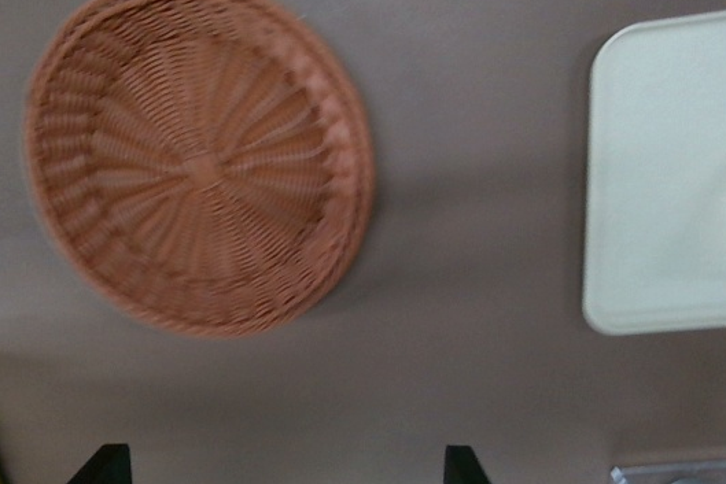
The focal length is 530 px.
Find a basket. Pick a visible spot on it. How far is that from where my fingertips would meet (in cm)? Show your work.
Where the fingertips would meet: pixel (292, 453), depth: about 16.3 cm
Basket: pixel (198, 139), depth: about 46.9 cm
Forward = object depth - fingertip depth = 46.9 - 16.3 = 30.6 cm
Right of the fingertips: about -10.6 cm
Down from the fingertips: about -17.9 cm
Total distance = sqrt(forward^2 + right^2 + down^2) = sqrt(30.6^2 + (-10.6)^2 + (-17.9)^2) = 37.0 cm
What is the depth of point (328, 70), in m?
0.396
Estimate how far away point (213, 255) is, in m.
0.505
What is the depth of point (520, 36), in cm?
42.5
